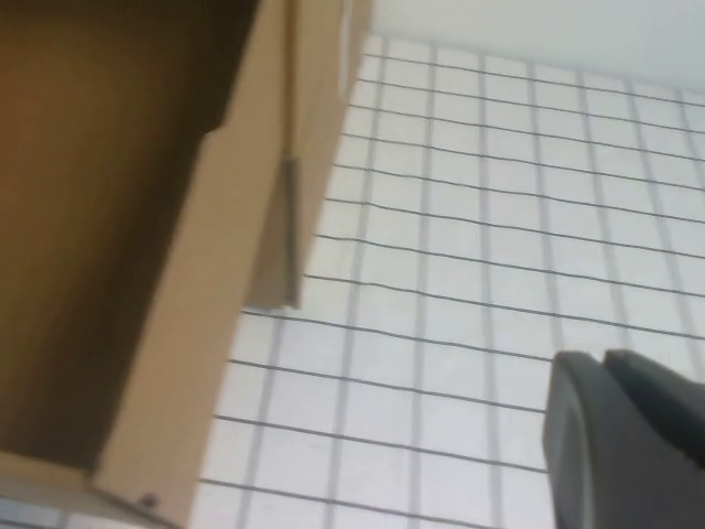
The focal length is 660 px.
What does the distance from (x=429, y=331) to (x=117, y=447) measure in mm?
320

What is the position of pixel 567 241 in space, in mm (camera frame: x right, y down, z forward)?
(179, -24, 534)

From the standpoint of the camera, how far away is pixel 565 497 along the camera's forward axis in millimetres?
106

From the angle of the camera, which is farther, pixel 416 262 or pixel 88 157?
pixel 416 262

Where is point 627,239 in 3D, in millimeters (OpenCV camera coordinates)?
(229, -26, 541)

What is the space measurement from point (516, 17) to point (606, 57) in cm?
10.1

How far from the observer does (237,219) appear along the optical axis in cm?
26.6

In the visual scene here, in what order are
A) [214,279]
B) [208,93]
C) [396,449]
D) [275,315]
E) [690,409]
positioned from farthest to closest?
1. [275,315]
2. [396,449]
3. [208,93]
4. [214,279]
5. [690,409]

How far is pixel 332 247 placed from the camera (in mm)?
510

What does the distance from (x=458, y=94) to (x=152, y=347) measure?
1.720 ft

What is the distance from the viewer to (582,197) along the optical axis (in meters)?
0.567

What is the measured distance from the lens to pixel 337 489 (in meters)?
0.392

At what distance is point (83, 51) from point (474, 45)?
43.9 centimetres

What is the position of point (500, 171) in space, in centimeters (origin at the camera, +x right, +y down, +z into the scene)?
(13.6, -8.8, 58.0)

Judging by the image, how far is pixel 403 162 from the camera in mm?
577

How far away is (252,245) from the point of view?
1.002ft

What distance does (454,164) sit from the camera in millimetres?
581

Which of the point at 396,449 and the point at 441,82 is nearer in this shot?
the point at 396,449

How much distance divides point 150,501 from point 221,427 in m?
0.210

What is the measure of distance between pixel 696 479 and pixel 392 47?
659mm

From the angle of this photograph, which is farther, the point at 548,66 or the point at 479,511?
the point at 548,66

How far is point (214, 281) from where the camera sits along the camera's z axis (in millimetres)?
243

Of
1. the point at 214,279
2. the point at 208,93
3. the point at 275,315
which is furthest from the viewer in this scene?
the point at 275,315
